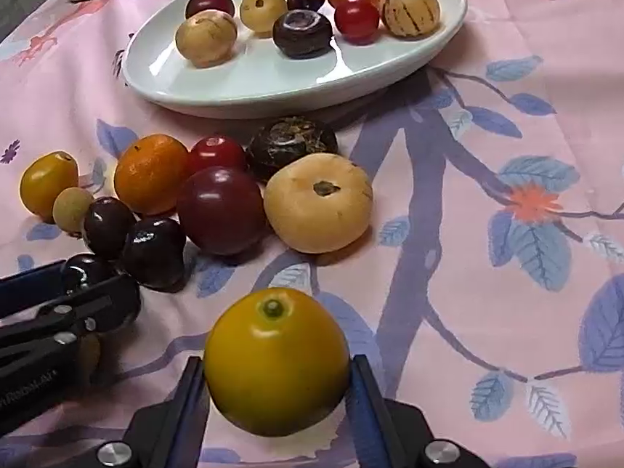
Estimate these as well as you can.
the yellow fruit at (276, 357) physical width (mm) ... 37
the pale round fruit at (320, 199) span across (mm) ... 45
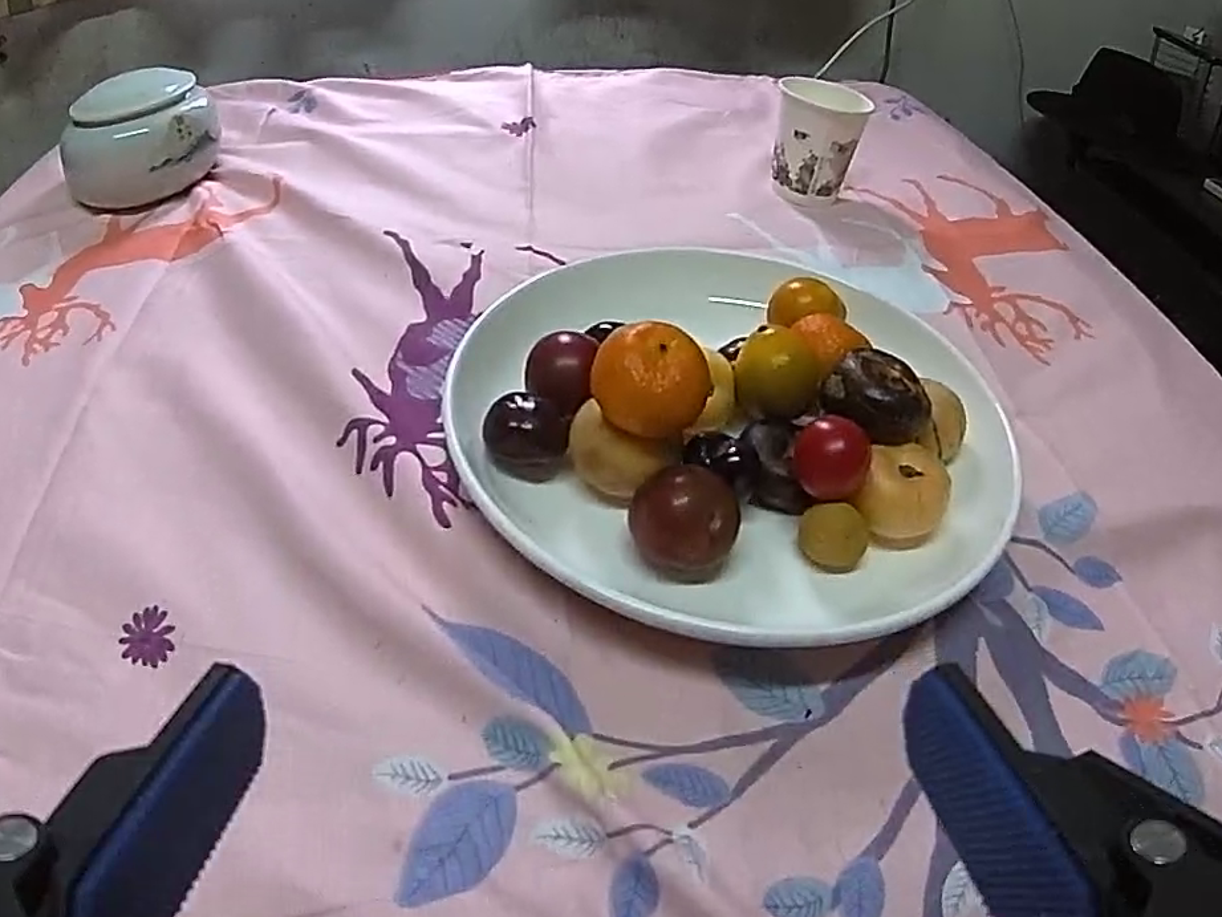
the orange at (650, 378) physical width (mm) ... 46
